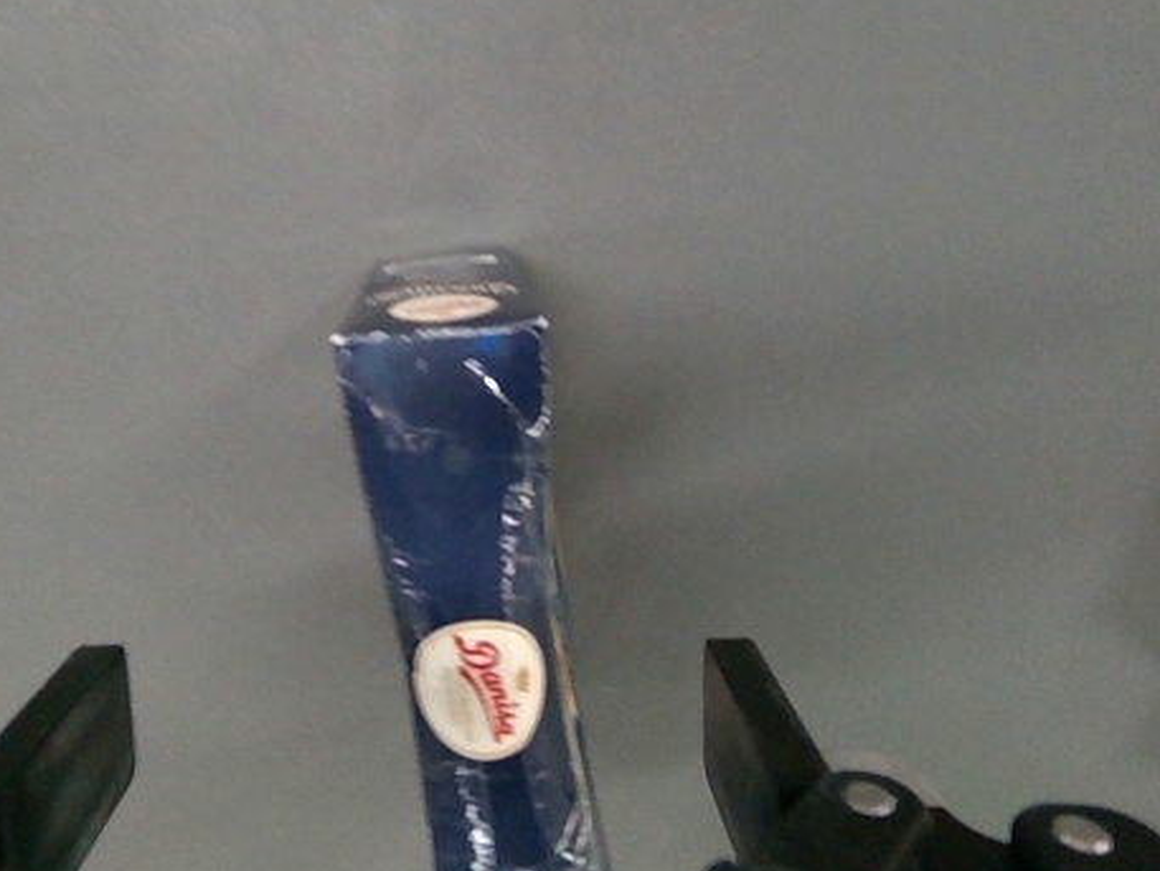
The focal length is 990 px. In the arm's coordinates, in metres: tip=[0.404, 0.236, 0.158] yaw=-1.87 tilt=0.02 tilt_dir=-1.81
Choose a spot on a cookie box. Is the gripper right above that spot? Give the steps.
Cookie box: pixel (470, 643)
Where the gripper would land: (416, 570)
Error right in the picture ≈ 0.010 m
Error up in the picture ≈ -0.016 m
Picture right, in the arm's axes = (cos(yaw), sin(yaw)) = (cos(-1.87), sin(-1.87)) = (-0.295, -0.956)
Picture up, in the arm's axes = (-sin(yaw), cos(yaw)) = (0.956, -0.295)
Move = error right × picture right + error up × picture up = 0.010 × (-0.295, -0.956) + (-0.016) × (0.956, -0.295) = (-0.018, -0.005) m
New position = tip + move = (0.404, 0.236) + (-0.018, -0.005) = (0.386, 0.231) m
Distance to move = √((-0.018)² + (-0.005)²) = 0.019 m
Lined up (within 0.02 m)? 0.019 < 0.02, so yes
